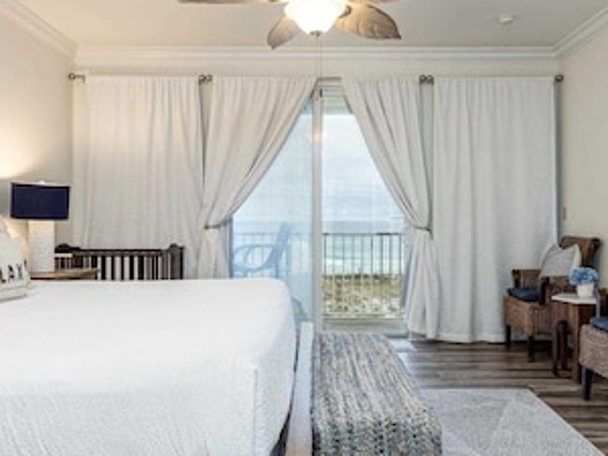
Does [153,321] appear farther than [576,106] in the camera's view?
No

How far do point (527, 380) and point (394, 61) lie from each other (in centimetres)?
302

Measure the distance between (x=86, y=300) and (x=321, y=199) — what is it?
2.98 metres

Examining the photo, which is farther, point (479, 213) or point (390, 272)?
point (390, 272)

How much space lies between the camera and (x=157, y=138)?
5081mm

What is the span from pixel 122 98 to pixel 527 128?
12.4ft

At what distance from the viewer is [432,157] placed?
512 cm

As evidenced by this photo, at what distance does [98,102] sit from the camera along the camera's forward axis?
507 centimetres

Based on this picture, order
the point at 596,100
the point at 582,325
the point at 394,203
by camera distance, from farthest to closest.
the point at 394,203
the point at 596,100
the point at 582,325

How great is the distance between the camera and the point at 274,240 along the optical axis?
5.21 meters

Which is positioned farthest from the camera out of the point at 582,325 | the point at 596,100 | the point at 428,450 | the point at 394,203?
the point at 394,203

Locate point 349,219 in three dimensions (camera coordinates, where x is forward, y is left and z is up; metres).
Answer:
(5.29, -0.45, 0.09)

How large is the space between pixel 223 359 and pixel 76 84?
14.6 feet

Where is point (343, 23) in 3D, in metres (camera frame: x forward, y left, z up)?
(3.22, -0.24, 1.22)

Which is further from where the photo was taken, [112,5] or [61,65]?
[61,65]

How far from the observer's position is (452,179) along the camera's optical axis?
509 cm

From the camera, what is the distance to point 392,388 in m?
2.07

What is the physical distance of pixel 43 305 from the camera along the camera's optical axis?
2.41m

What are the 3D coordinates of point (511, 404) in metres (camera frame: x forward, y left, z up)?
(3.34, -1.27, -1.07)

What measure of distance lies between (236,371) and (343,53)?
417 centimetres

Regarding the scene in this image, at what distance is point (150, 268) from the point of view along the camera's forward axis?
16.1 ft

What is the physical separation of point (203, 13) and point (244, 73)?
1016 mm

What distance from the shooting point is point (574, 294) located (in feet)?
13.3
